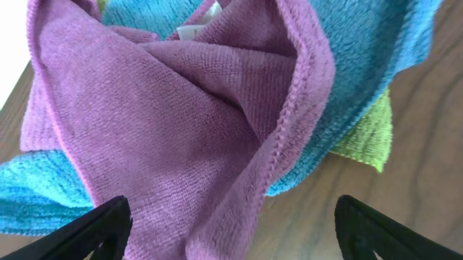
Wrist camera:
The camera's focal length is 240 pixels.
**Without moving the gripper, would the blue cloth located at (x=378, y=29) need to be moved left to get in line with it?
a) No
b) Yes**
b

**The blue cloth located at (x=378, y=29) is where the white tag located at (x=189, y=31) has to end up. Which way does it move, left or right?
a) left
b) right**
b

